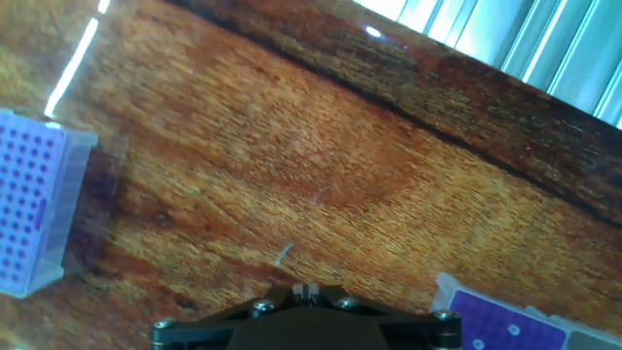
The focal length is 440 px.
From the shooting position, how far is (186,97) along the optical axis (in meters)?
0.343

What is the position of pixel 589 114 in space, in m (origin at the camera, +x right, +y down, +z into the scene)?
(0.208, -0.043, 0.333)

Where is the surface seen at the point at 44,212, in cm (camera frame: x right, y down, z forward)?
(-18.6, 2.9, 30.4)

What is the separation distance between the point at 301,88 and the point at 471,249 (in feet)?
0.592

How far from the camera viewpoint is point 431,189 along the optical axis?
1.112 feet

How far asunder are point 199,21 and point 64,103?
124 millimetres

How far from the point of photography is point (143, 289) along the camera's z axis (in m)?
0.349

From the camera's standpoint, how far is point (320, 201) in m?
0.342

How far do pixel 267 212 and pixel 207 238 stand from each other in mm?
52

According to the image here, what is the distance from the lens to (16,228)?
0.305 m

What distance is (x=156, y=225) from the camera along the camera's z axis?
34.7 cm

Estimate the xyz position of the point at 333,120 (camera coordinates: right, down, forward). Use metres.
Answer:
(0.016, -0.039, 0.340)

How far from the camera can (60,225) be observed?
332 mm

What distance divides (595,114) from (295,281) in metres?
0.262

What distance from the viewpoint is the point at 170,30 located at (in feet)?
1.122

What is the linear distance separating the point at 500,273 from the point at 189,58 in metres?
0.292

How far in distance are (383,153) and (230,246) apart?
5.52 inches

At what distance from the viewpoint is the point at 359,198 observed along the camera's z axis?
13.42 inches
